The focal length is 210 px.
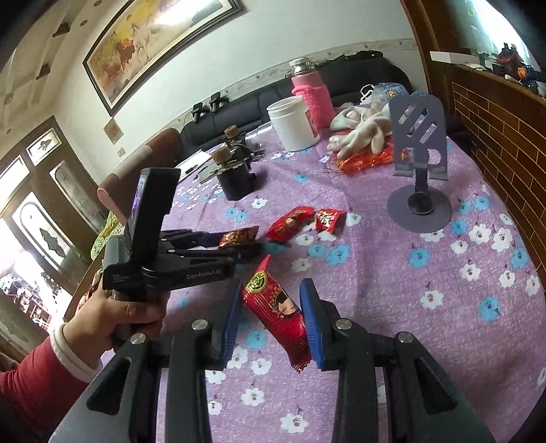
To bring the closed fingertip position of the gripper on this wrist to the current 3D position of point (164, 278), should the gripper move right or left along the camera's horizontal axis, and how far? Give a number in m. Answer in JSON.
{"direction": "left", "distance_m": 0.088}

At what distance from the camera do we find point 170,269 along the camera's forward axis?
15.5 centimetres

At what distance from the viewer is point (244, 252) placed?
0.750 feet

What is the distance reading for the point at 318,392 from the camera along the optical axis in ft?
0.40

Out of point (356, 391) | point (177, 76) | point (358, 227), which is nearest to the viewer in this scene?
point (356, 391)

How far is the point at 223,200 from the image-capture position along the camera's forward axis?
1.252 ft

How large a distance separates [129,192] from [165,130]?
82.2 centimetres

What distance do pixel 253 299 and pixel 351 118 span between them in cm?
38.5

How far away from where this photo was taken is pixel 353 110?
1.101 ft

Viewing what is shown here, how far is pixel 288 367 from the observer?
0.14 m

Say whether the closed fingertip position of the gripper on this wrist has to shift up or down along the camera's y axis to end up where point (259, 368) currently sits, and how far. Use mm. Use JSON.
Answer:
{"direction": "down", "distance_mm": 85}

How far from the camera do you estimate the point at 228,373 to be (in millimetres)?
158

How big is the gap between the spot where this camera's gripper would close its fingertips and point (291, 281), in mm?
83

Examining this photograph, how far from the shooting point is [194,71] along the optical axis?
1333mm

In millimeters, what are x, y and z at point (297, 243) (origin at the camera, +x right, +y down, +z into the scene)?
(29, 17, 242)

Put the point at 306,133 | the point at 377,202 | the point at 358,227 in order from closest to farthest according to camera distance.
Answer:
1. the point at 358,227
2. the point at 377,202
3. the point at 306,133

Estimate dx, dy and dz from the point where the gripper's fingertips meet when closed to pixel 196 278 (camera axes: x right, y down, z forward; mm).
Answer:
(-66, 6, 39)

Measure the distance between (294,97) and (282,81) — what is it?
3.831 ft

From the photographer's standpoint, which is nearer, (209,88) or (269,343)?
(269,343)

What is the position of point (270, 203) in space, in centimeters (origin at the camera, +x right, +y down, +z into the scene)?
(-0.2, -3.9, 32.1)

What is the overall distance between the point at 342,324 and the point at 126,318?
0.595 feet

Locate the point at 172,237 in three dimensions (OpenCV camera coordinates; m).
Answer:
(-0.119, 0.009, 0.232)

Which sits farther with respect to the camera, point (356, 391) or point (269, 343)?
point (269, 343)

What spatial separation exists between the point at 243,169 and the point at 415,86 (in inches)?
62.00

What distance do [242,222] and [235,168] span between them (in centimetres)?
9.6

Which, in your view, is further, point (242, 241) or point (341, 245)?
point (242, 241)

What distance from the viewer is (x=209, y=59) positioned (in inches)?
49.01
